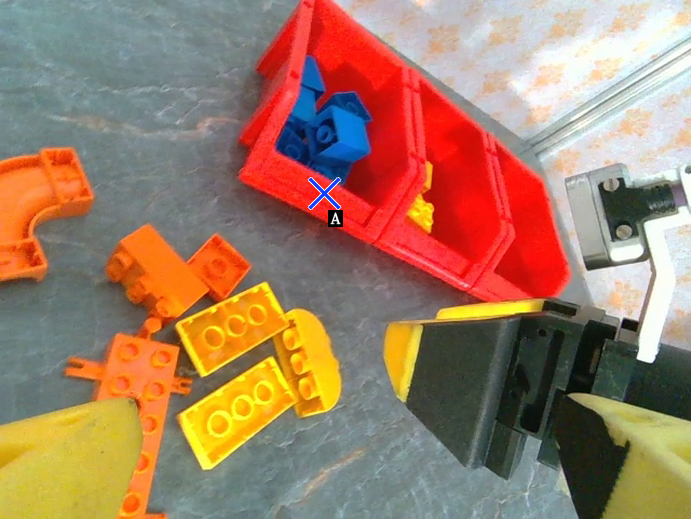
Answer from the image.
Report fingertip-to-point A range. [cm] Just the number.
23.4
